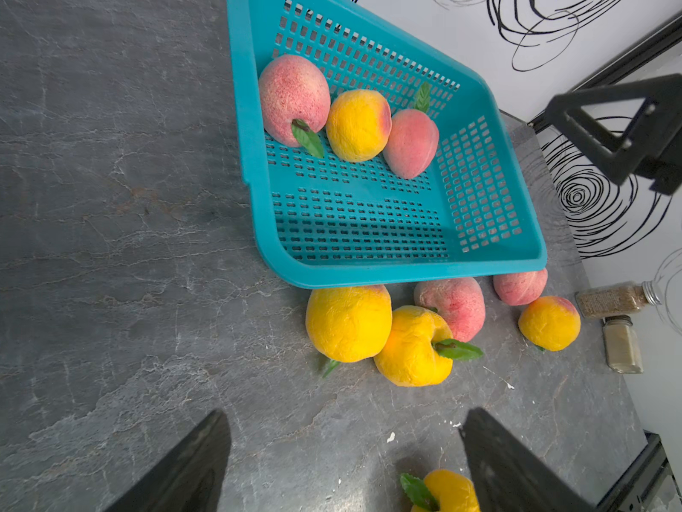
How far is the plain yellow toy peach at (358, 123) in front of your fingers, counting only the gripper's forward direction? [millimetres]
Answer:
roughly 260 mm
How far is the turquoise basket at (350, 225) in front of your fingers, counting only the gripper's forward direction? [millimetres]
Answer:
roughly 252 mm
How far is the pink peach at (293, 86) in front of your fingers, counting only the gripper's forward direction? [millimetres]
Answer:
roughly 231 mm
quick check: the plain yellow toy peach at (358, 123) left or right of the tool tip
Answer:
right
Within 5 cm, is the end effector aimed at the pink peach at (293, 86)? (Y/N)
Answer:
N
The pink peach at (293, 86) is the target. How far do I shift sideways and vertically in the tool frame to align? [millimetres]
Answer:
47 mm left and 102 mm up
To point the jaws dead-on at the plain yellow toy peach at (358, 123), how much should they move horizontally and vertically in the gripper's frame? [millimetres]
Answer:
13 mm right and 72 mm up
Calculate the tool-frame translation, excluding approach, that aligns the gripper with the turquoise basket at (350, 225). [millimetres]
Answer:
5 mm right and 29 mm down
